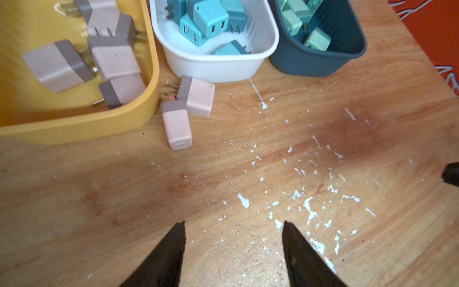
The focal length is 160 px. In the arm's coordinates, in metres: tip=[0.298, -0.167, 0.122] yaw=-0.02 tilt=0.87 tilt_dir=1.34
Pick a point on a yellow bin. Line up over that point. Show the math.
Yellow bin: at (74, 127)
Where the gripper would land: (211, 218)
Error right in the picture: about -0.126 m
Error up in the picture: about 0.072 m
Picture right, in the arm's axes = (cos(yaw), sin(yaw)) = (cos(-0.02), sin(-0.02)) = (1.000, -0.020)
Picture up, in the arm's axes = (-sin(yaw), cos(yaw)) = (0.020, 1.000)
Move = error right * picture right + error up * picture up = -0.126 * (1.000, -0.020) + 0.072 * (0.020, 1.000) = (-0.125, 0.075) m
Goal = tip + move = (0.298, -0.167) + (-0.125, 0.075) = (0.173, -0.092) m
Length of the move = sqrt((-0.125)^2 + 0.075^2) = 0.146 m
Lined up before moving (within 0.02 m)? 0.146 >= 0.02, so no
